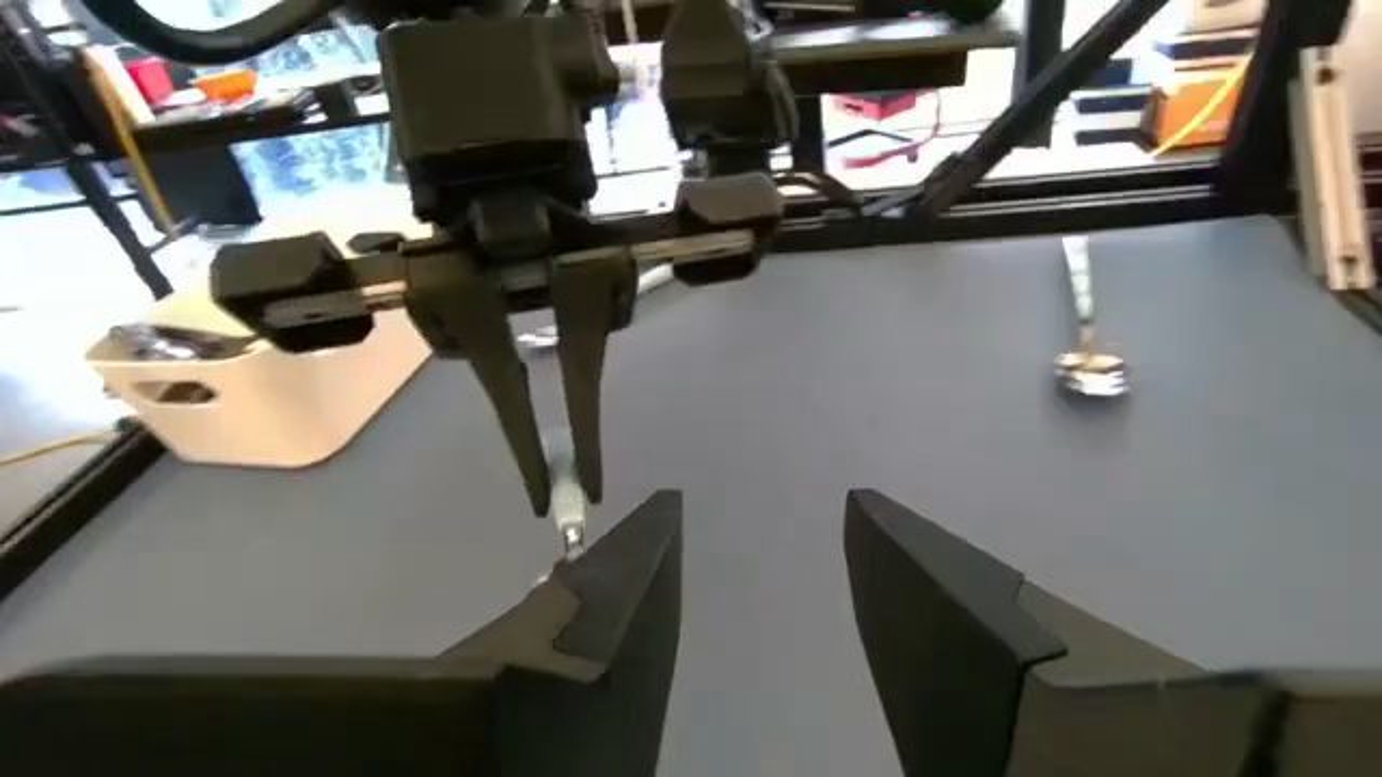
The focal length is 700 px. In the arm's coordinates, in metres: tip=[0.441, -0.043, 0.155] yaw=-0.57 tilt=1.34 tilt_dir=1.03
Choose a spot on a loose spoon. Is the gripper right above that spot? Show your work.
Loose spoon: pixel (1089, 372)
Where the gripper would land: below the picture
Offset right in the picture ≈ 0.179 m
Offset up in the picture ≈ 0.231 m
Picture right, in the arm's axes = (cos(yaw), sin(yaw)) = (cos(-0.57), sin(-0.57)) = (0.842, -0.540)
Picture up, in the arm's axes = (-sin(yaw), cos(yaw)) = (0.540, 0.842)
Move = offset right × picture right + offset up × picture up = 0.179 × (0.842, -0.540) + 0.231 × (0.540, 0.842) = (0.275, 0.098) m
Goal = tip + move = (0.441, -0.043) + (0.275, 0.098) = (0.716, 0.055) m
Distance to move = √(0.275² + 0.098²) = 0.292 m
Lined up (within 0.02 m)? 0.292 ≥ 0.02, so no
